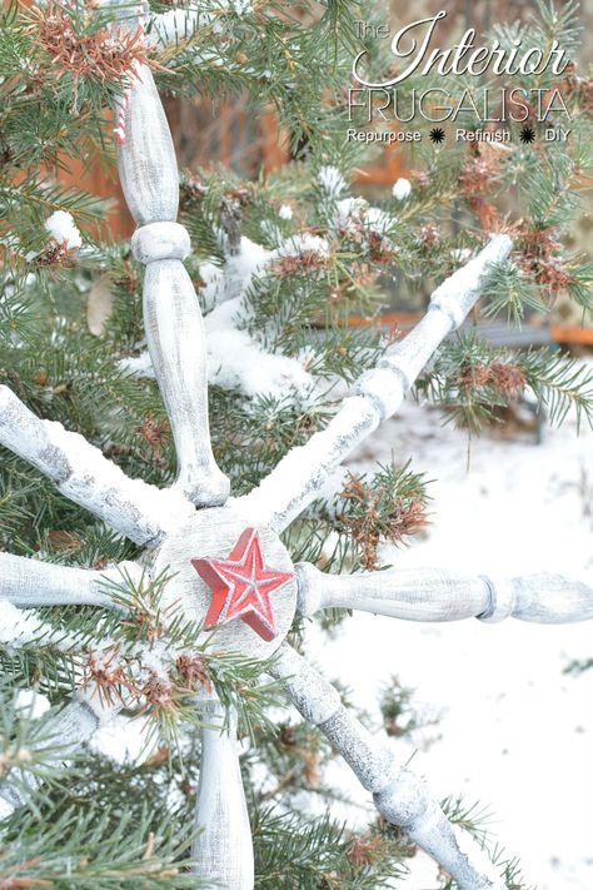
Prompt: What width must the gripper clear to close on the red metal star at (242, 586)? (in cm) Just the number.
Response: 6.3

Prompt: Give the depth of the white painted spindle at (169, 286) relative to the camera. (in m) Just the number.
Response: 0.943

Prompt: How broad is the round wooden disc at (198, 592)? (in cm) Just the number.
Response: 8.9

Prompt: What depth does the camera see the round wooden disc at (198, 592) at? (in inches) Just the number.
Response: 34.6

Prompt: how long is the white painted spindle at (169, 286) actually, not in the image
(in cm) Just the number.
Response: 29.8

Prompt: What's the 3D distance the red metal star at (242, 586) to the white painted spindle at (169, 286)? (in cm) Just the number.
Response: 20.0

